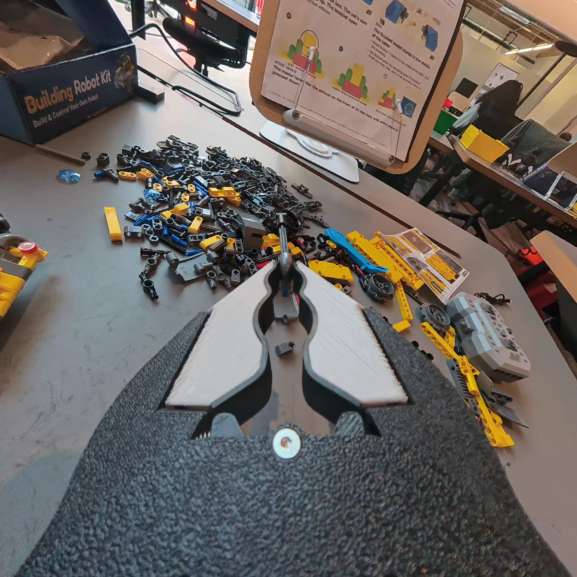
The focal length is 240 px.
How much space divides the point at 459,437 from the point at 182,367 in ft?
0.244

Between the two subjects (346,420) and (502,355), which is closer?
(346,420)

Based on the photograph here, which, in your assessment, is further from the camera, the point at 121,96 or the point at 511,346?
the point at 121,96

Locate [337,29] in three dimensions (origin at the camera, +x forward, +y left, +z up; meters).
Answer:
(0.357, -0.073, 0.382)

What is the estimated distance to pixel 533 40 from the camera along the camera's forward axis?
4600mm

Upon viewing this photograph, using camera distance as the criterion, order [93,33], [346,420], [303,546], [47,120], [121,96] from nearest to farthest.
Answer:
[303,546], [346,420], [47,120], [93,33], [121,96]

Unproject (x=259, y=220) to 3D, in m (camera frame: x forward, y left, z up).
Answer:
(0.275, 0.033, 0.077)

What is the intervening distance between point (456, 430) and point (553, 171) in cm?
207.0

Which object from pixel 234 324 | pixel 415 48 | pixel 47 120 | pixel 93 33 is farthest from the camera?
pixel 415 48

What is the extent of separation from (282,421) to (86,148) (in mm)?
335

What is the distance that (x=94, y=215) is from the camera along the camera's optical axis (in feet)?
0.694

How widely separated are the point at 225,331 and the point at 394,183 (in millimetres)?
1914

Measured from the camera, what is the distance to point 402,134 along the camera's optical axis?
43.8 cm

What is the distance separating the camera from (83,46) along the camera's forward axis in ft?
0.878

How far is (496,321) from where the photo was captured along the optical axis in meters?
0.286

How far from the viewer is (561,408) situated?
11.34 inches

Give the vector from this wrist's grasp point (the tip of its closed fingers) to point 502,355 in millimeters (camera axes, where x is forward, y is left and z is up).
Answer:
(101, -224, -84)

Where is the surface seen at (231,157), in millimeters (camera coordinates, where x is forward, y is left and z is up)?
(373, 88, 202)

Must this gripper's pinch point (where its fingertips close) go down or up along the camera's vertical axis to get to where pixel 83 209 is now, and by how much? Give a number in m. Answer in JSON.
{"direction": "up", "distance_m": 0.054}

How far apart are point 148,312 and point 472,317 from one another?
1.108 feet

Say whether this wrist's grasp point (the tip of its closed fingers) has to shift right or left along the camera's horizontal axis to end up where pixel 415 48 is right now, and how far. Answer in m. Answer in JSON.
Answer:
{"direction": "right", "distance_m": 0.206}

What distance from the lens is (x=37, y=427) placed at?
0.120 m

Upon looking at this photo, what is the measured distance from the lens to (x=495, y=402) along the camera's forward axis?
230 millimetres

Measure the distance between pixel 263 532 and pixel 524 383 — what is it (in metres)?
0.393

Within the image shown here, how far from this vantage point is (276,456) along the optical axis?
0.050 metres

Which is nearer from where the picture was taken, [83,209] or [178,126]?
[83,209]

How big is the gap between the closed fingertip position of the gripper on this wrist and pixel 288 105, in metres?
0.345
